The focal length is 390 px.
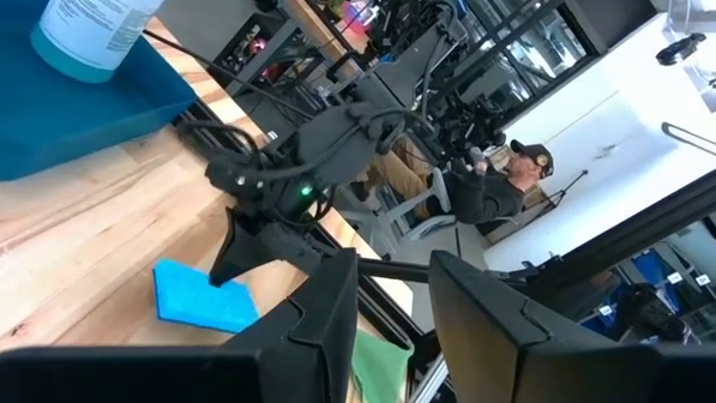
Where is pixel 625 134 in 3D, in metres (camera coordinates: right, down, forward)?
(2.965, -0.738, 4.225)

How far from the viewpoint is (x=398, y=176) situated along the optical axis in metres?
2.54

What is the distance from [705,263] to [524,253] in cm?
187.9

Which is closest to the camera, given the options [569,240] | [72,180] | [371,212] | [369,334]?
[72,180]

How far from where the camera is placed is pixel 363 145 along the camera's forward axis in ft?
1.15

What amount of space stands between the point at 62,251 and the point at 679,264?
5.20 m

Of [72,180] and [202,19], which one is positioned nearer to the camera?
[72,180]

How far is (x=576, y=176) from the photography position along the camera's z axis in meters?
4.50

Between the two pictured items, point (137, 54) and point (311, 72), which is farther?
point (311, 72)

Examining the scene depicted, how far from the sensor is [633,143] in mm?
4196

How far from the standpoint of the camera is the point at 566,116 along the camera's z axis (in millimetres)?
4468

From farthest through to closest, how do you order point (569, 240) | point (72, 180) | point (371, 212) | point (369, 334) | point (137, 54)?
point (569, 240) → point (371, 212) → point (369, 334) → point (137, 54) → point (72, 180)

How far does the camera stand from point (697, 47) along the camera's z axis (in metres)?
3.71

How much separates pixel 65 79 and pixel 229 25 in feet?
9.77

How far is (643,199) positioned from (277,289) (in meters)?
4.55

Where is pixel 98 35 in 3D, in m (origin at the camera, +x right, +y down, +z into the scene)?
(-0.290, -0.186, 0.433)

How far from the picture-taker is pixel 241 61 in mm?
2401

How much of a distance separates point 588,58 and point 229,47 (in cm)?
404.1

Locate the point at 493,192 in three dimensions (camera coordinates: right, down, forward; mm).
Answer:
(724, -48, 2062)

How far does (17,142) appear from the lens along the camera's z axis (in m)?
0.31

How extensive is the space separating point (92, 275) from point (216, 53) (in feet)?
8.52

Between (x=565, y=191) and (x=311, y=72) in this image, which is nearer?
(x=311, y=72)

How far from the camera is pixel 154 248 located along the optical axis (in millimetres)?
416
